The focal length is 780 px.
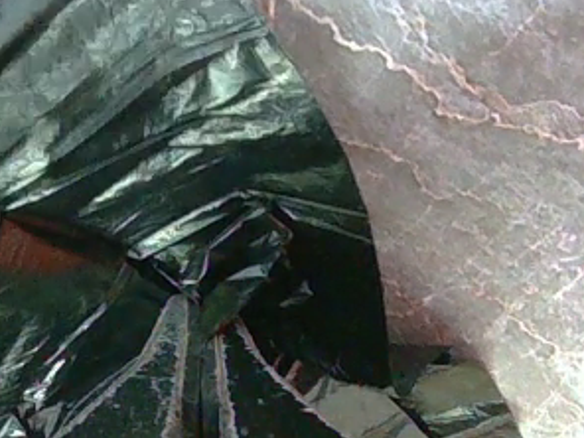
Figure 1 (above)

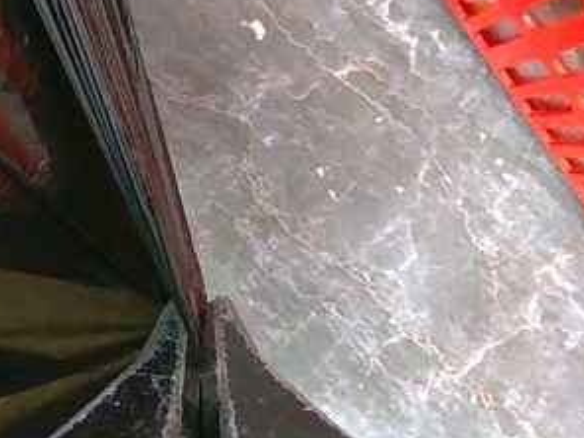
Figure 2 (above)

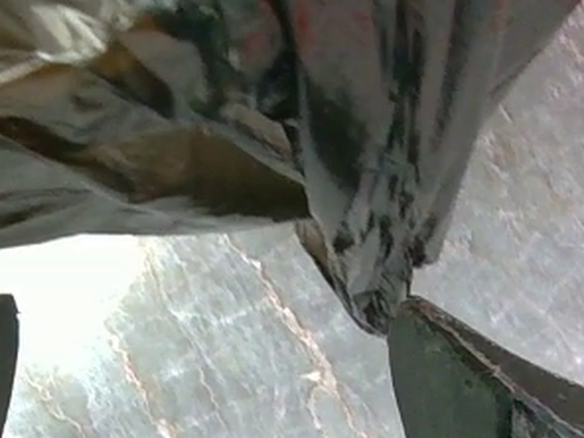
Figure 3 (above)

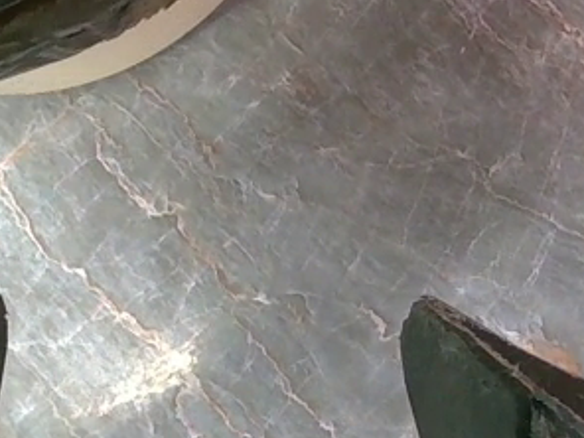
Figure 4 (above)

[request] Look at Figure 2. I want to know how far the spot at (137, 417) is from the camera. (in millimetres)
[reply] 88
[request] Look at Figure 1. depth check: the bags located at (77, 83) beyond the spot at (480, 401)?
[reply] No
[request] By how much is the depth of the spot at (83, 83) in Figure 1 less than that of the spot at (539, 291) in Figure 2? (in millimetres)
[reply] 227
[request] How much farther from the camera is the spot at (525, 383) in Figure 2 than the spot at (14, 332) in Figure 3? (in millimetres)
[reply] 202
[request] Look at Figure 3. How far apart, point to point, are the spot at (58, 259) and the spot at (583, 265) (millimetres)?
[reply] 217
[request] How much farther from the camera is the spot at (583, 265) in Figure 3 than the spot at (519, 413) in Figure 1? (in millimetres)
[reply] 168
